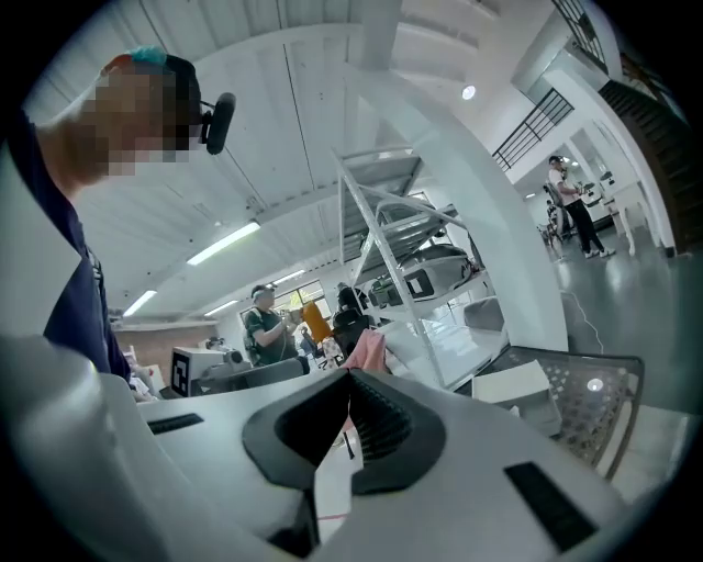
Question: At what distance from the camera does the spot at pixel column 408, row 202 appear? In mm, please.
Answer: 758 mm.

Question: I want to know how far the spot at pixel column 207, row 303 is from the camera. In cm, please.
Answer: 341.1 cm.

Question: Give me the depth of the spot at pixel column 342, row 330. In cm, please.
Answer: 187.1 cm.

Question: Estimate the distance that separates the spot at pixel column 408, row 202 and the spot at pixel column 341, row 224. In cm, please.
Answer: 71.9 cm.

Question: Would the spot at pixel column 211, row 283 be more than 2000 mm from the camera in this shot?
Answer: Yes.

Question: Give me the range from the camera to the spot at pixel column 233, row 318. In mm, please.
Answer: 3853 mm.

